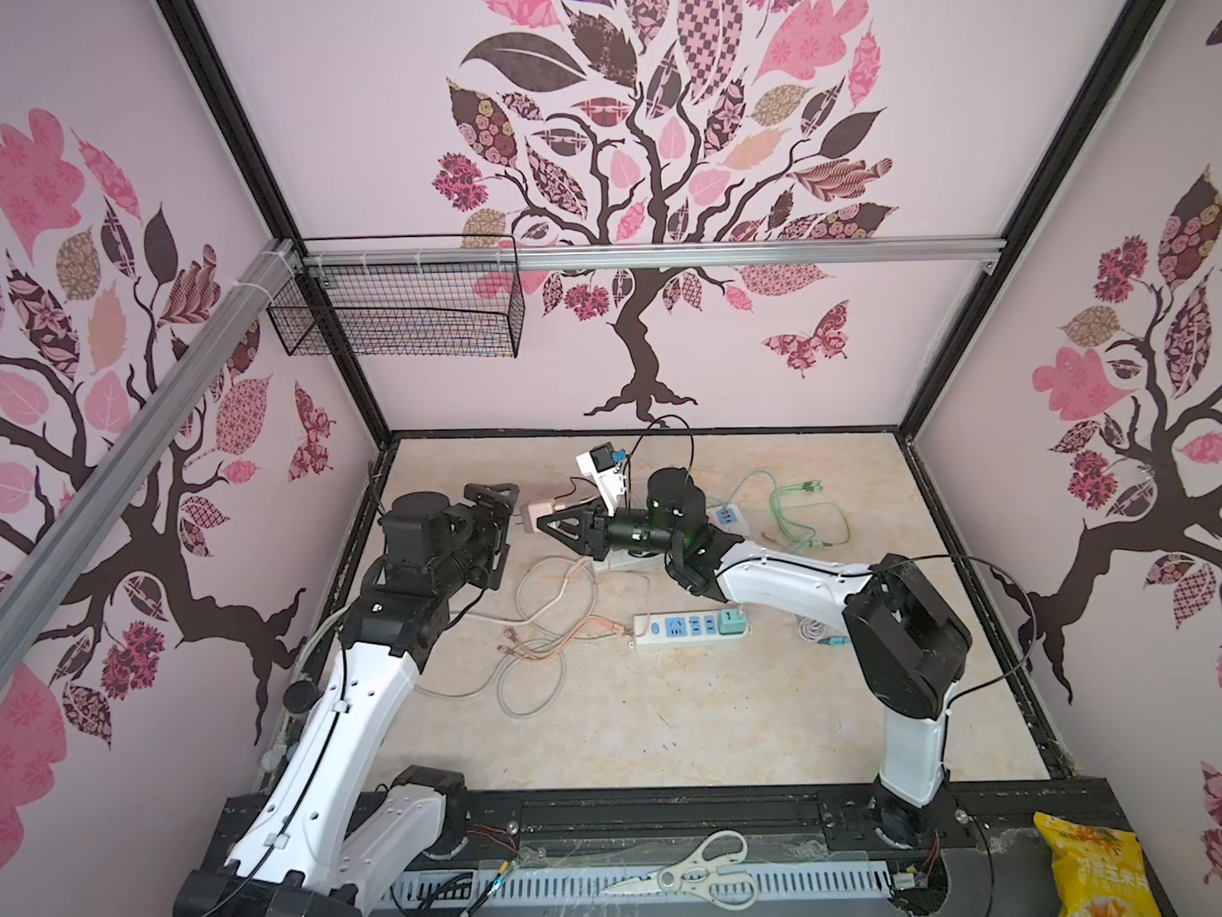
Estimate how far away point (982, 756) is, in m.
0.81
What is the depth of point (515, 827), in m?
0.75
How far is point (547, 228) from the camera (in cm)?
92.8
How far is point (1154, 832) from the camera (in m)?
0.74
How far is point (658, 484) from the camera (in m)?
0.68
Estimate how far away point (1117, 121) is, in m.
0.77
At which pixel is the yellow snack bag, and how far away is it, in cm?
(1097, 871), 67.9 cm
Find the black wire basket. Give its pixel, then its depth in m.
(452, 296), 0.968 m
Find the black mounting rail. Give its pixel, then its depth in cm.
(818, 824), 75.9 cm
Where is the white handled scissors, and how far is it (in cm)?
(709, 869), 71.9 cm
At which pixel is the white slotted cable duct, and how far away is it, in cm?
(541, 889), 71.2 cm
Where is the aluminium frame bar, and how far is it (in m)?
(260, 283), 0.811 m
